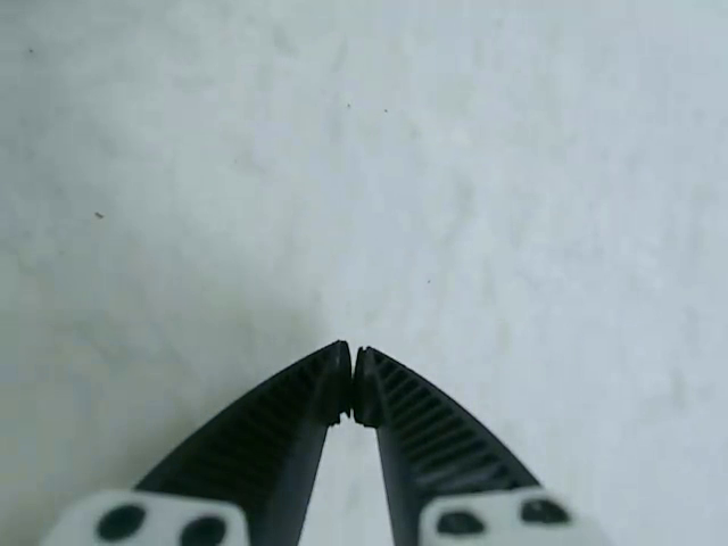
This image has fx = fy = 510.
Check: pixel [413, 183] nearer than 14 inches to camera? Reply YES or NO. YES
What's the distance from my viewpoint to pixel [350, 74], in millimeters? 166 millimeters
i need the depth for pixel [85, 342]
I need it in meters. 0.135 meters
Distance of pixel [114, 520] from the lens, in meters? 0.073 meters
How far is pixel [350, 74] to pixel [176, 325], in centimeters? 9.5 centimeters
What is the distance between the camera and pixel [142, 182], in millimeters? 145 millimeters
